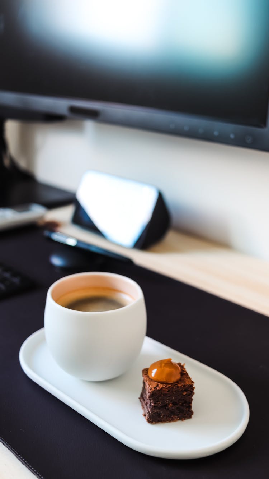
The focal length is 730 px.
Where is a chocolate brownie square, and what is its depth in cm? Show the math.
Location: (167, 398)
Edges: (141, 405), (193, 391)
Size in the image = √((193 − 141)² + (405 − 391)²) = 54 px
Physical size ≈ 4.1 cm
Depth = focal length × physical size / size in the image = 730 × 4.1 / 54 = 55.4 cm
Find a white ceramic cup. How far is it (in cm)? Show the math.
Location: (94, 329)
Edges: (88, 380), (103, 272)
Size in the image = √((103 − 88)² + (380 − 272)²) = 109 px
Physical size ≈ 8.6 cm
Depth = focal length × physical size / size in the image = 730 × 8.6 / 109 = 57.6 cm
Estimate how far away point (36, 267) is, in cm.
83.1
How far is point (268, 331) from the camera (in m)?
0.707
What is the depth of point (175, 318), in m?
0.722
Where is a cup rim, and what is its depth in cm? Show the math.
Location: (98, 274)
Edges: (47, 290), (142, 291)
Size in the image = √((142 − 47)² + (291 − 290)²) = 95 px
Physical size ≈ 8.1 cm
Depth = focal length × physical size / size in the image = 730 × 8.1 / 95 = 62.2 cm
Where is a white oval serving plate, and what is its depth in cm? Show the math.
Location: (128, 411)
Edges: (23, 369), (244, 428)
Size in the image = √((244 − 23)² + (428 − 369)²) = 229 px
Physical size ≈ 18.2 cm
Depth = focal length × physical size / size in the image = 730 × 18.2 / 229 = 58.0 cm
